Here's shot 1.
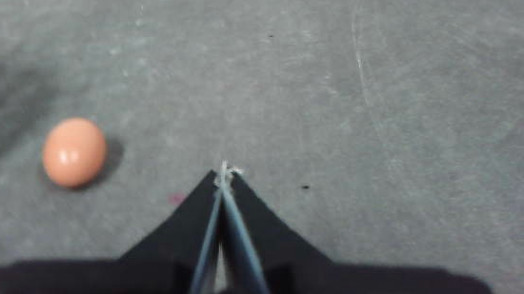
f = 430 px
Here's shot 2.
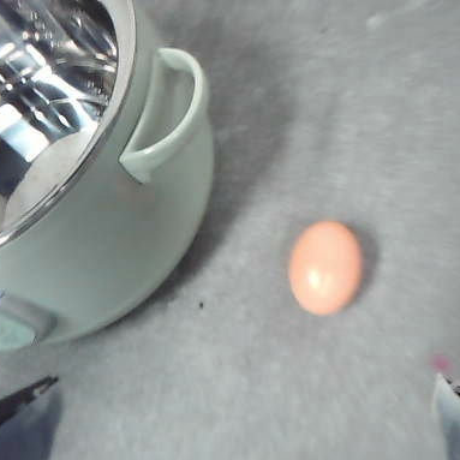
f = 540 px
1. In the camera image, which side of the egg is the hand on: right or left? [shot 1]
Right
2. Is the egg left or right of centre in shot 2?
Right
